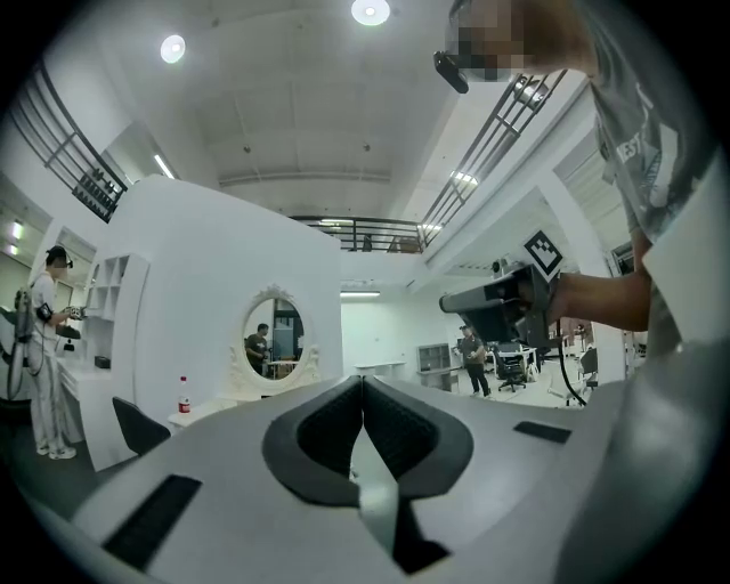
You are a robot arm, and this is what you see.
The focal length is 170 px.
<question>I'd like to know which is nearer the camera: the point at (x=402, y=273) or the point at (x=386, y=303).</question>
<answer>the point at (x=402, y=273)</answer>
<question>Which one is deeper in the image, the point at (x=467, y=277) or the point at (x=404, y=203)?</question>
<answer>the point at (x=404, y=203)</answer>
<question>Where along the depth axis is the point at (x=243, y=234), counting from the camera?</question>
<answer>roughly 1.28 m</answer>
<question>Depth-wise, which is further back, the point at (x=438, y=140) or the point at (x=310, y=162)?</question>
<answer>the point at (x=310, y=162)</answer>
